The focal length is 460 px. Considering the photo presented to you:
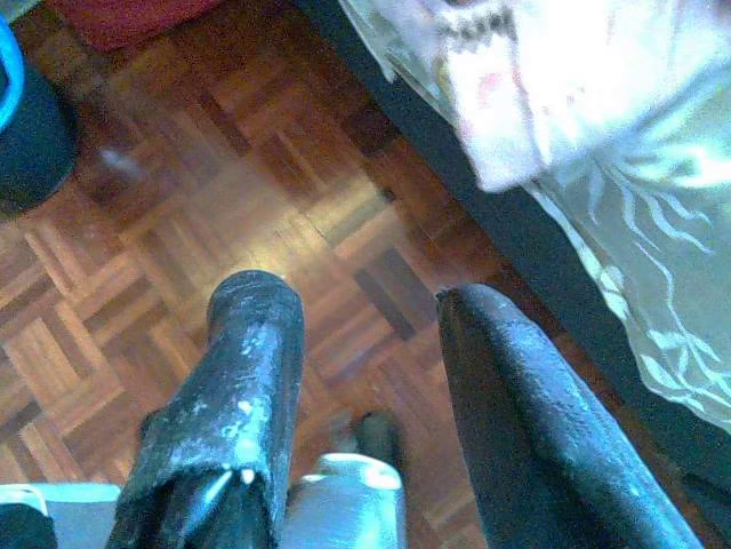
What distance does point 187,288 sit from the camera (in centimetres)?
72.8

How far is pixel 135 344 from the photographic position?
0.727 metres

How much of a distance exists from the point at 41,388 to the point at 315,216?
52.3 centimetres

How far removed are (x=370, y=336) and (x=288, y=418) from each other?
631 millimetres

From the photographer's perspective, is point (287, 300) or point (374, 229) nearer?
point (287, 300)

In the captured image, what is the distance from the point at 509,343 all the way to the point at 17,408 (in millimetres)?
912

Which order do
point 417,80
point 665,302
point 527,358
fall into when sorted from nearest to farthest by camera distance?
point 527,358, point 665,302, point 417,80

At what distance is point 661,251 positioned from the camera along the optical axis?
30.7cm

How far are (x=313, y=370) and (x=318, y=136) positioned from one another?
1.199 feet

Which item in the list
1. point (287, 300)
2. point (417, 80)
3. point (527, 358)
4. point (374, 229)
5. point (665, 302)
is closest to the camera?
point (527, 358)

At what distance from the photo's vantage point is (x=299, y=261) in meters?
0.717

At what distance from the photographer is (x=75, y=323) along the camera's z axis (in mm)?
743

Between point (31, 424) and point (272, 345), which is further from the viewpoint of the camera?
point (31, 424)

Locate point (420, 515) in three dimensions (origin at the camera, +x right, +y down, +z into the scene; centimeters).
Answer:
(8.3, 35.4, 66.2)

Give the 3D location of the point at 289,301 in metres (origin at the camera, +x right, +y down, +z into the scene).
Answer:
(-0.014, 0.006, 0.089)

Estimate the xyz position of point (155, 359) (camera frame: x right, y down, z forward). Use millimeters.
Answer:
(-328, 141, 724)

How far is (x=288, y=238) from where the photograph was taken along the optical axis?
72.1 centimetres

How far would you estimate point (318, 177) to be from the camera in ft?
2.378

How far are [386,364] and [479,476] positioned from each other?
62.4 cm

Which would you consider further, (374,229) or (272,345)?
(374,229)

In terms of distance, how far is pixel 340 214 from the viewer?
0.717 meters

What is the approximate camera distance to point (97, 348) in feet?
2.415

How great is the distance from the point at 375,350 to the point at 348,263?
13.8 centimetres
